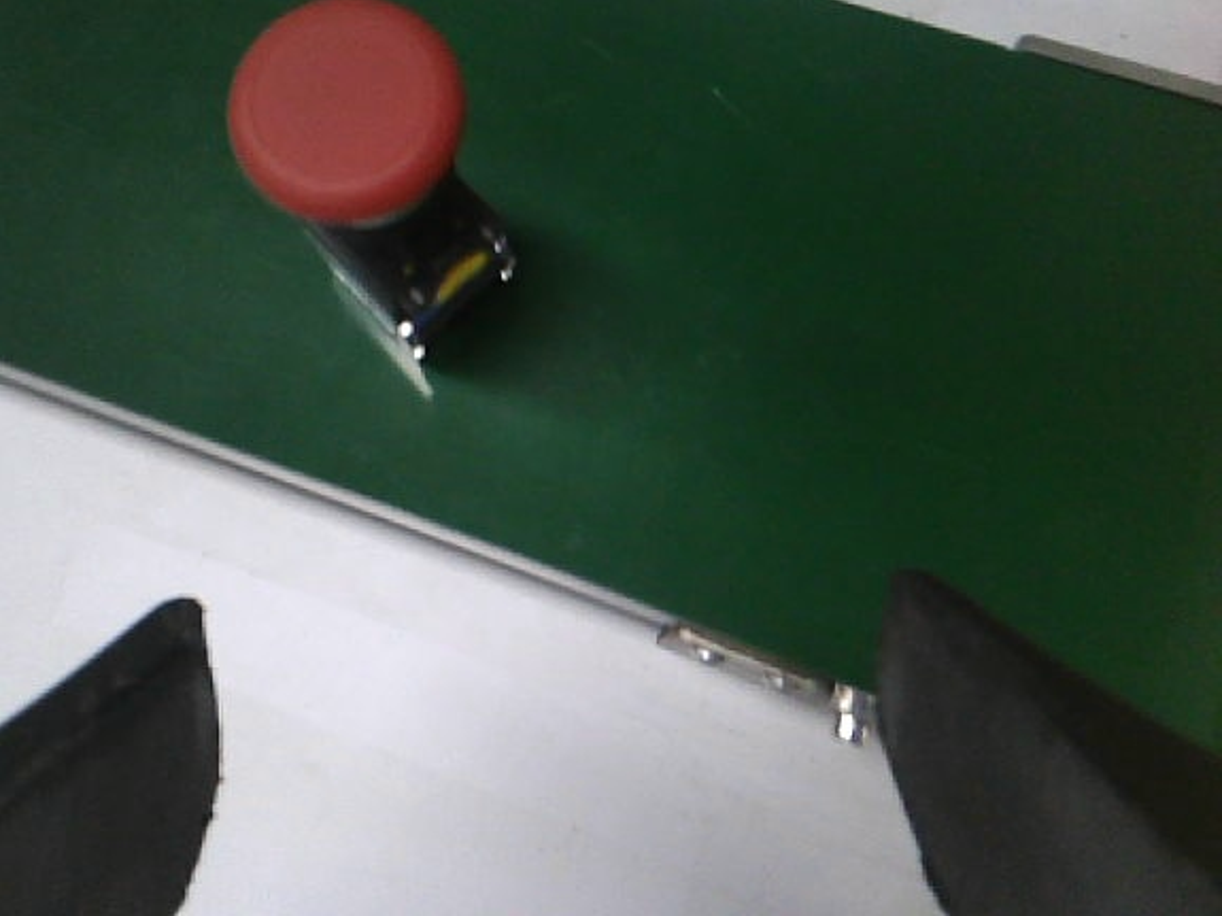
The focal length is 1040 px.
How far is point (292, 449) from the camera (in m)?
0.23
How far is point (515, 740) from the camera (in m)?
0.28
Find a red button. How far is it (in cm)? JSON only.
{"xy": [345, 92], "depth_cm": 15.9}
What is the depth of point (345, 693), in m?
0.28
